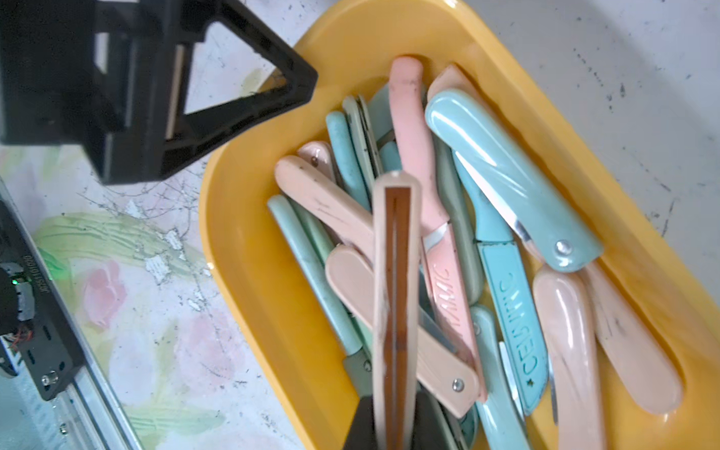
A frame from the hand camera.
How much further from the lens than the spot at (26, 116) is the spot at (535, 175)?
(a) 0.8 cm
(b) 3.8 cm
(c) 1.3 cm
(d) 2.2 cm
Answer:
b
For this image, determine the depth of the spot at (497, 400).
(a) 4.4 cm
(b) 34.1 cm
(c) 17.2 cm
(d) 8.7 cm
Answer:
c
Estimate the camera's range to the spot at (228, 224).
(a) 12.9 cm
(b) 19.0 cm
Answer:
b
How far from the camera would you say the spot at (367, 346) is?
(a) 27.2 cm
(b) 19.0 cm
Answer:
b
